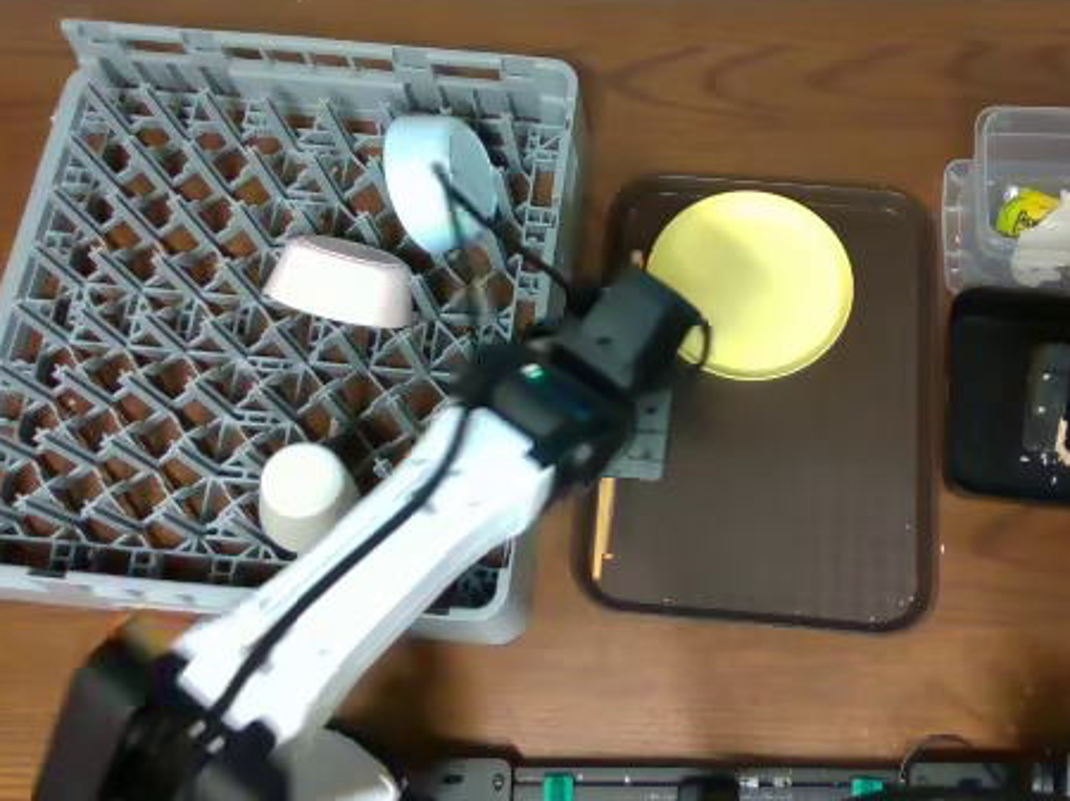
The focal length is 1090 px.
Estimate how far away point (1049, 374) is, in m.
0.676
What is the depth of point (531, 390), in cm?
54.4
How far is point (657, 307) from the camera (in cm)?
59.7
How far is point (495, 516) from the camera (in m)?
0.508
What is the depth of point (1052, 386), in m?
0.676
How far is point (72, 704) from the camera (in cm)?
41.8
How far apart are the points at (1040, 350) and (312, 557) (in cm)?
45.5
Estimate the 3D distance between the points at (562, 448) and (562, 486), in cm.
4.3
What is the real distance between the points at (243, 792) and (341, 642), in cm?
6.8
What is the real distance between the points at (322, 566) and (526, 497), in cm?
10.3
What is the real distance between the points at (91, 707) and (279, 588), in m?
0.080
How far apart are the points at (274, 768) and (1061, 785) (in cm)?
50.5
